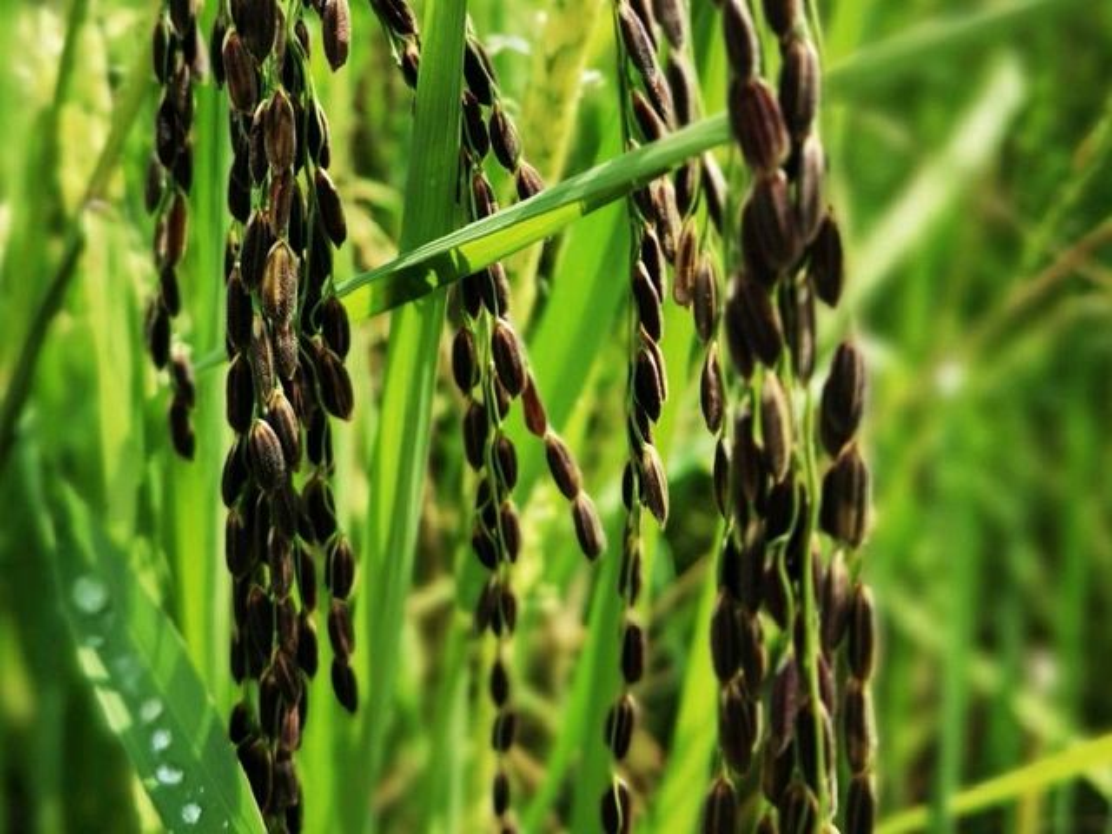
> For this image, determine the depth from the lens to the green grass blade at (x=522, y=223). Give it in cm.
Roughly 21.3 cm.
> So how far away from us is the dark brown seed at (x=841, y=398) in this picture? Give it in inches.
The depth is 7.4 in.
